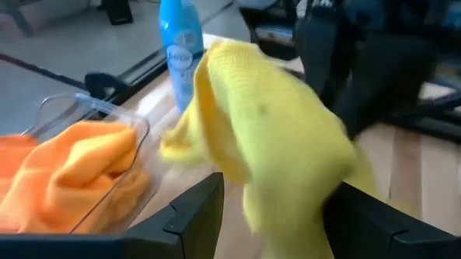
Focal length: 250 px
In the wrist camera view, aligning the jaws with the bright yellow fluffy microfiber towel located at (258, 127) takes a move of 7 mm left and 31 mm up.
The axial distance from the jaws to the orange towel located at (59, 173) is 121 mm.
The side of the gripper that the orange towel located at (59, 173) is on is the left.
